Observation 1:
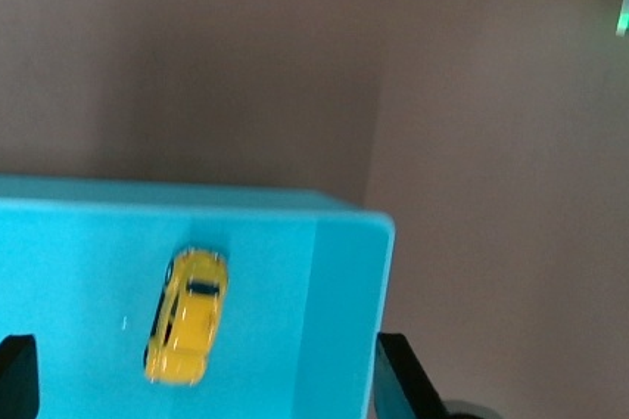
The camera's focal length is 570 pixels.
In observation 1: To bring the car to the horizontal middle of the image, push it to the right.
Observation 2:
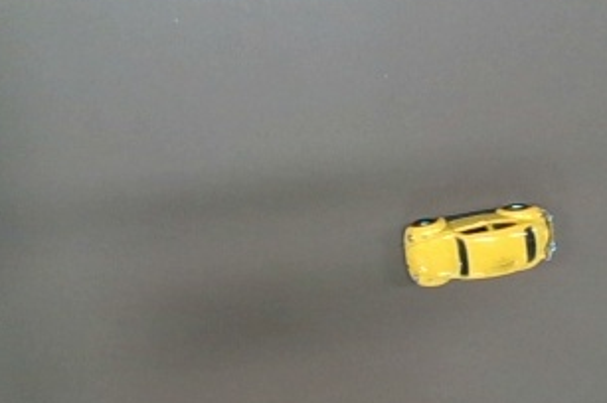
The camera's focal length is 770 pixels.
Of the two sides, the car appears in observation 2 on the right.
